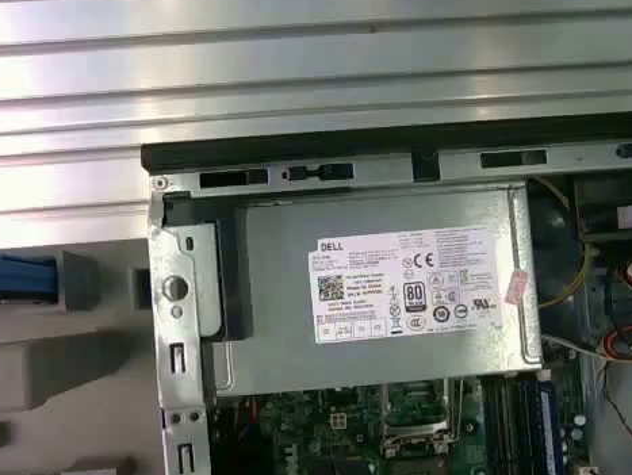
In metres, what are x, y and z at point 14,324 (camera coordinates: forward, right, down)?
(0.356, -0.207, 0.059)

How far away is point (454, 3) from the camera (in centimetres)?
41.0

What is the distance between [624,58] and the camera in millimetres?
414

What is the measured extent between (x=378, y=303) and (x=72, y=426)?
0.252m

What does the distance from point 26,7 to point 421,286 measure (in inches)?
14.08

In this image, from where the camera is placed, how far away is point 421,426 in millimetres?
345

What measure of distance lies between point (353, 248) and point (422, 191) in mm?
37

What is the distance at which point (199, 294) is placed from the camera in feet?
0.670

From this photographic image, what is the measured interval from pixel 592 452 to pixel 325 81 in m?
0.321

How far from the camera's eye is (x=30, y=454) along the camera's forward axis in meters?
0.346

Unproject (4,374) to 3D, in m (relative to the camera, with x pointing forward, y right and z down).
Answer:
(0.220, -0.133, 0.058)

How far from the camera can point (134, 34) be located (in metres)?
0.394

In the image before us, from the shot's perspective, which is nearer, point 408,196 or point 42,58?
point 408,196

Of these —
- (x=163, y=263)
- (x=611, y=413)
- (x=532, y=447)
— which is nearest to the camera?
(x=163, y=263)

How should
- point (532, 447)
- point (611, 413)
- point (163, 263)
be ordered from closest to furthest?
point (163, 263) < point (532, 447) < point (611, 413)

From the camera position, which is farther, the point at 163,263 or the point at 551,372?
the point at 551,372

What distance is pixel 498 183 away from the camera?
0.742 feet

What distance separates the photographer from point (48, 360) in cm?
24.4

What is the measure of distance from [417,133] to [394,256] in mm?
50

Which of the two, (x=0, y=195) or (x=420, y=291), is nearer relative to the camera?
(x=420, y=291)

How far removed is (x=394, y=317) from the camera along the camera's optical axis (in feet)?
0.720

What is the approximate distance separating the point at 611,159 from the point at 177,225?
0.175 metres

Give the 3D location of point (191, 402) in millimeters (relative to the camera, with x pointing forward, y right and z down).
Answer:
(199, -47, 63)
